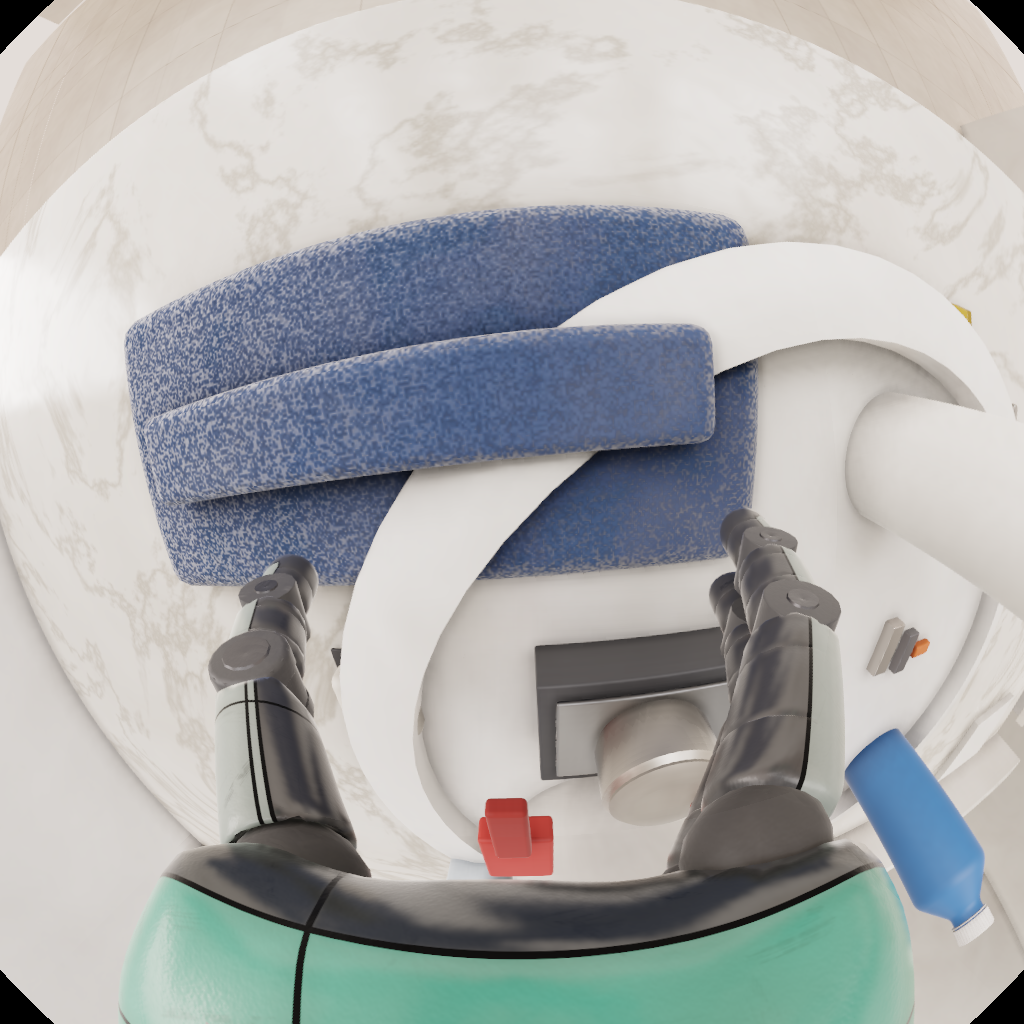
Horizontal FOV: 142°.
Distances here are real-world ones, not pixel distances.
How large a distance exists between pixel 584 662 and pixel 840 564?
184 millimetres

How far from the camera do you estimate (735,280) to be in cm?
14.3

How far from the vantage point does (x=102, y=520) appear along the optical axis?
228mm

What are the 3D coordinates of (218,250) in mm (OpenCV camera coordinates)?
(-174, -155, 167)

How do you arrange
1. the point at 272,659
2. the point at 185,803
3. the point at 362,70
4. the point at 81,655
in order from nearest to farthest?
the point at 272,659, the point at 362,70, the point at 81,655, the point at 185,803

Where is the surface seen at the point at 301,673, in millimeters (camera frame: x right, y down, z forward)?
(-51, 39, 86)

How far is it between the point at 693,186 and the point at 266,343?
231 mm

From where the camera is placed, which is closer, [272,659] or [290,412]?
[272,659]

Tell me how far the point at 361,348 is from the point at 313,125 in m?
0.16

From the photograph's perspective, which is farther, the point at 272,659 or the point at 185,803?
the point at 185,803

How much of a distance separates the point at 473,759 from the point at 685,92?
18.21 inches

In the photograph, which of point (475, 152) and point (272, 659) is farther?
point (475, 152)

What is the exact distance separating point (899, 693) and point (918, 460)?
0.32m

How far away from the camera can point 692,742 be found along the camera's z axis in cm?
16.3

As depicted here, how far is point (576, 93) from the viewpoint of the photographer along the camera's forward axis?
0.14 meters

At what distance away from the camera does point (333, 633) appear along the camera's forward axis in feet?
0.82

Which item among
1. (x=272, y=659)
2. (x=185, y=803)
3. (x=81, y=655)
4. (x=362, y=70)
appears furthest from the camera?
(x=185, y=803)

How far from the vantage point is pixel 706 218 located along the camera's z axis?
14.0 centimetres

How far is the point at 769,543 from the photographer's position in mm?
92

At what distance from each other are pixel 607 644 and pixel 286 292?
0.818 ft

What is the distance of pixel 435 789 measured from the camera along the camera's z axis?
0.27 metres

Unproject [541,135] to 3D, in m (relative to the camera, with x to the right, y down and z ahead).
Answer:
(0.015, -0.193, 0.150)

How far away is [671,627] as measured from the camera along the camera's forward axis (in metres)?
0.23
